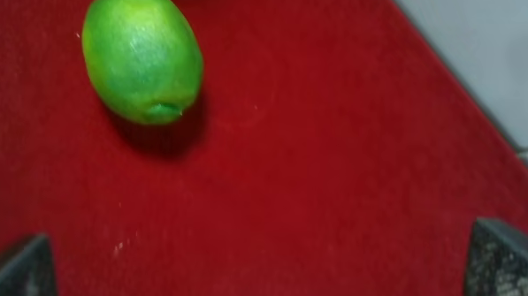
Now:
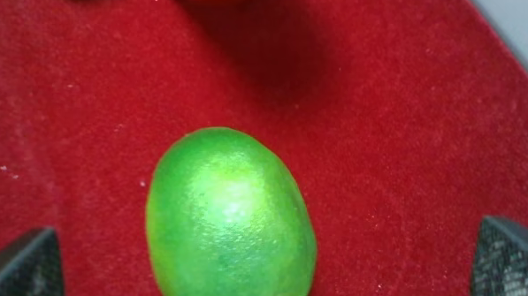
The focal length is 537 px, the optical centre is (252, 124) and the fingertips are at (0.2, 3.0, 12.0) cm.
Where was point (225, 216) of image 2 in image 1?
[136, 30]
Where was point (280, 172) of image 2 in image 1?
[174, 8]
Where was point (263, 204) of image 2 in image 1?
[161, 23]
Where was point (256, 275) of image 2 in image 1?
[160, 67]
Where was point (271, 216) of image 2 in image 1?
[167, 30]
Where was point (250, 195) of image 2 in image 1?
[152, 17]
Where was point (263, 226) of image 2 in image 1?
[162, 36]
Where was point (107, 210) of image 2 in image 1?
[53, 54]
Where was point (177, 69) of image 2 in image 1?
out of view
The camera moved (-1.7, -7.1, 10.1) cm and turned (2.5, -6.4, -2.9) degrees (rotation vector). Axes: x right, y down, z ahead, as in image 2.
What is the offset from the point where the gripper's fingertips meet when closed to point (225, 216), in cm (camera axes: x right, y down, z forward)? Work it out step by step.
In image 1: (136, 30)
Lens distortion: small
Without the rotation = (136, 30) rotated by (-2.5, 6.4, 2.9) degrees = (202, 51)
Parallax in y = 51 - 216 = -165 px
Pixels from centre = 51 - 124 = -73 px
Depth = (focal length * move down - pixels from centre * move ahead) / parallax = (537 * (-7.1) - (-73) * 10.1) / (-165) = (-3812.7 - (-737.3)) / (-165) = -3075.4 / (-165) = 18.6 cm
Right of the camera = (x - centre x) * depth / focal length = (225 - 252) * 18.6 / 537 = -0.9 cm
Down from the camera = (y - centre y) * depth / focal length = (216 - 124) * 18.6 / 537 = 3.2 cm
Offset = (right, down, depth) - fingertips = (-0.9, 3.2, 18.6) - (0.2, 3.0, 12.0) = (-1.1, 0.2, 6.6) cm
Would closing now pinch that exact spot? no
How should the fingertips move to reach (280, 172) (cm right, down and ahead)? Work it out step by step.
In image 1: (174, 8)
Lens distortion: small
Without the rotation = (174, 8) rotated by (-2.5, 6.4, 2.9) degrees = (240, 31)
Parallax in y = 31 - 172 = -141 px
Pixels from centre = 31 - 124 = -93 px
Depth = (focal length * move down - pixels from centre * move ahead) / parallax = (537 * (-7.1) - (-93) * 10.1) / (-141) = (-3812.7 - (-939.3)) / (-141) = -2873.4 / (-141) = 20.4 cm
Right of the camera = (x - centre x) * depth / focal length = (280 - 252) * 20.4 / 537 = 1.1 cm
Down from the camera = (y - centre y) * depth / focal length = (172 - 124) * 20.4 / 537 = 1.8 cm
Offset = (right, down, depth) - fingertips = (1.1, 1.8, 20.4) - (0.2, 3.0, 12.0) = (0.9, -1.2, 8.4) cm
Would closing now pinch that exact spot? no
